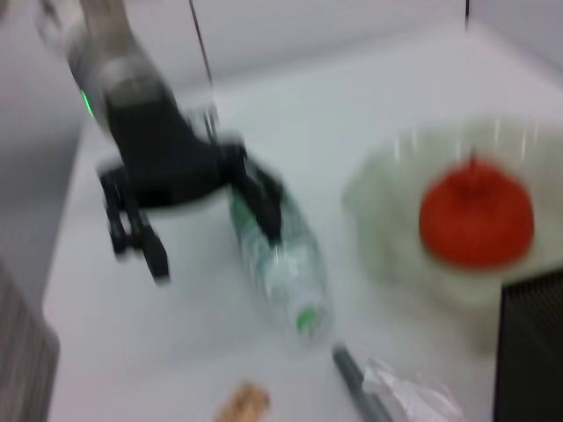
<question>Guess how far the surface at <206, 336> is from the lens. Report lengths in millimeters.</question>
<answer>I'd say 415 mm.</answer>
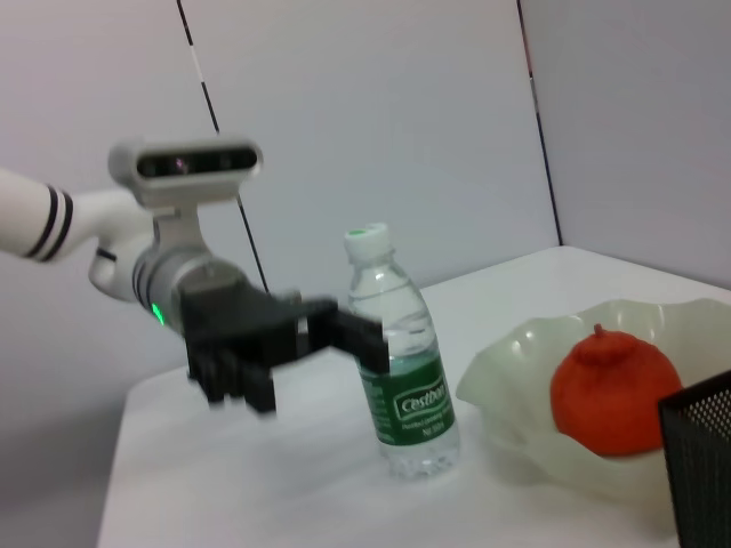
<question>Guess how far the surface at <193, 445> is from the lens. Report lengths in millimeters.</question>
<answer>I'd say 631 mm.</answer>
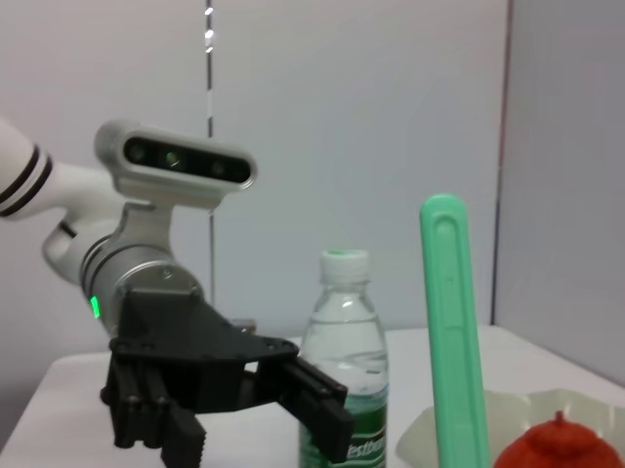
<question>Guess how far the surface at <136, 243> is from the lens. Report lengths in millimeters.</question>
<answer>I'd say 385 mm.</answer>
